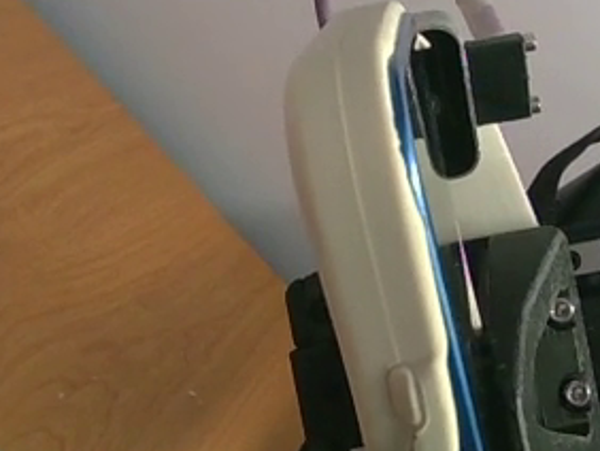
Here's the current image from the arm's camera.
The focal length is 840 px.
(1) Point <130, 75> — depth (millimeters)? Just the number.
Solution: 859
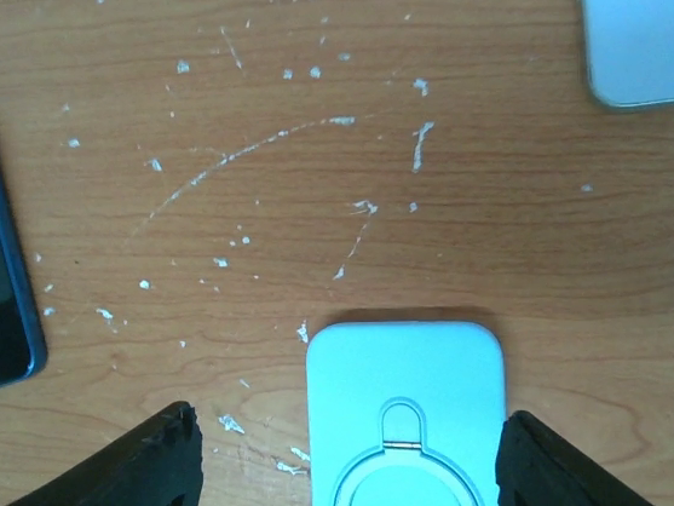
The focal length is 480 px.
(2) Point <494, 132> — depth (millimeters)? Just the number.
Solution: 183
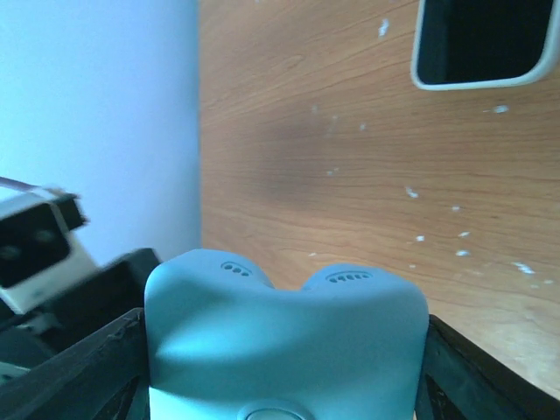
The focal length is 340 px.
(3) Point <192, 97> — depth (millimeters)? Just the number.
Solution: 669
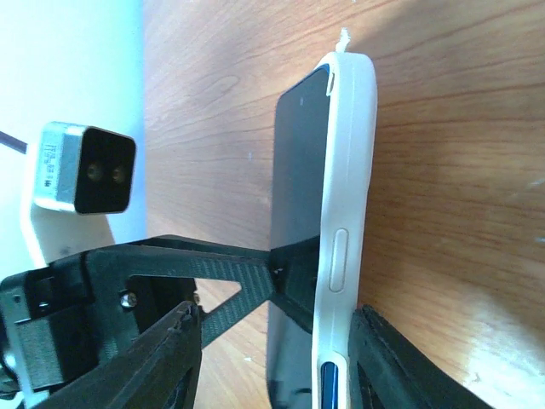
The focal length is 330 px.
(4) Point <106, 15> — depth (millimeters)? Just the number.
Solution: 520
